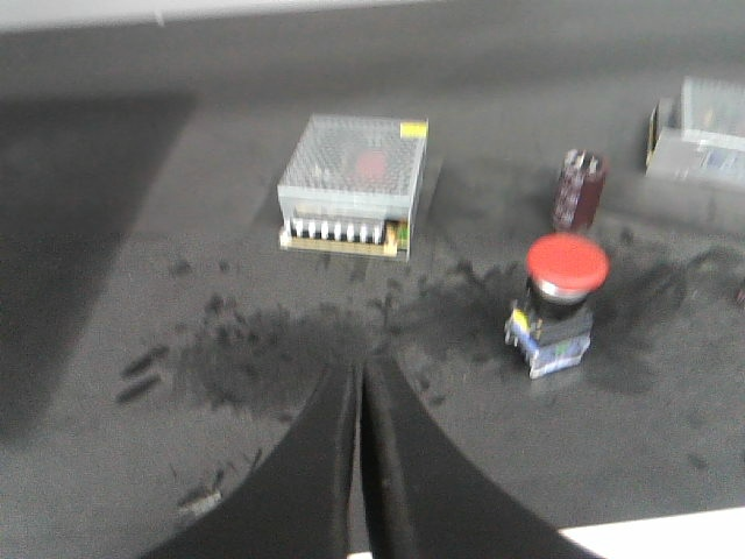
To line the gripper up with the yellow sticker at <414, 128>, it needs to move 5.0cm right.
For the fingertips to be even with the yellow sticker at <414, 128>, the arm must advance 37.2cm.
